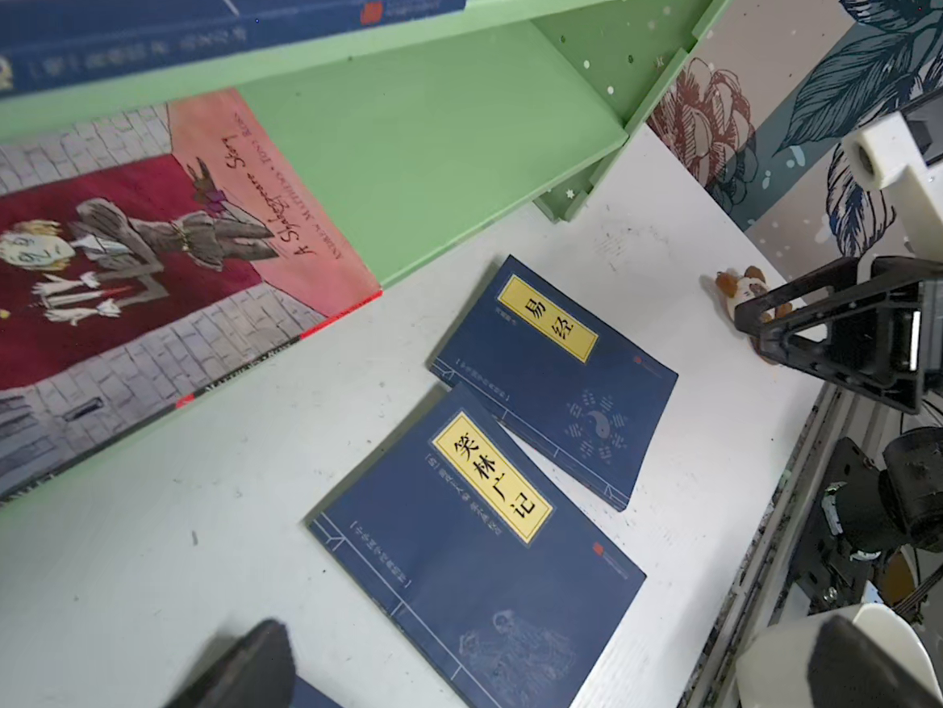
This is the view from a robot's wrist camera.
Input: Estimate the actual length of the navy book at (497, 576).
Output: It measures roughly 7.3 in.
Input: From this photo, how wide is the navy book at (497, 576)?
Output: The navy book at (497, 576): about 5.1 in.
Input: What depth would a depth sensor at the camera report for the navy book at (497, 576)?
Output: About 13.8 in from the camera.
